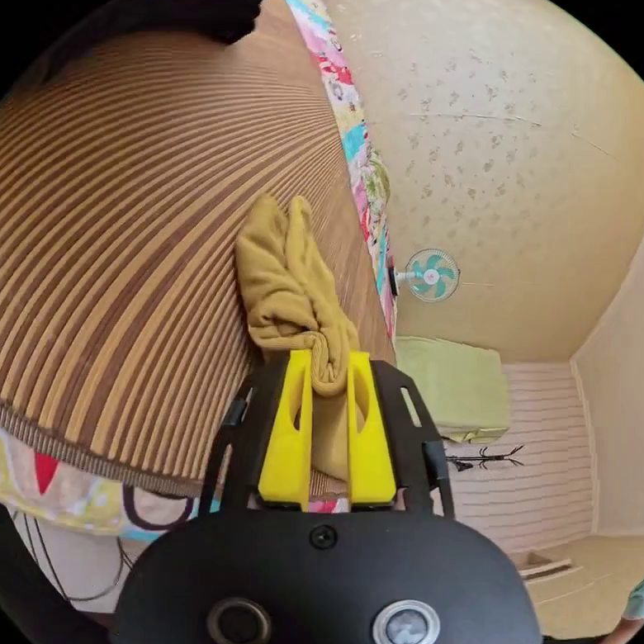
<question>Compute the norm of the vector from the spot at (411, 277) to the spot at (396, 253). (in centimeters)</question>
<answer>about 27 cm</answer>
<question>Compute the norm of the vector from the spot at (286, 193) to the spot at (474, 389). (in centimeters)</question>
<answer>about 280 cm</answer>
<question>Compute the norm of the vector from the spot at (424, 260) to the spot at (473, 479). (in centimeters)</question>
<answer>about 253 cm</answer>
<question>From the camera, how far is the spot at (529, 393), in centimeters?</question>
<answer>about 228 cm</answer>
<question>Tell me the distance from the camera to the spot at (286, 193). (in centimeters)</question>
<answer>about 38 cm</answer>
